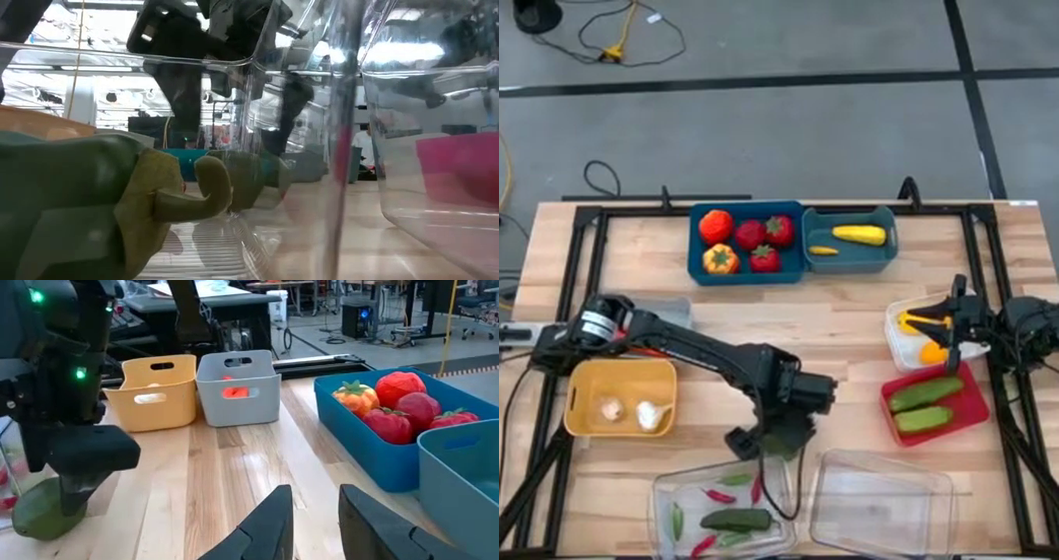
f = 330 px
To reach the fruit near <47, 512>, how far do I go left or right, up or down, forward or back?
240 mm left; 114 mm down; 174 mm forward
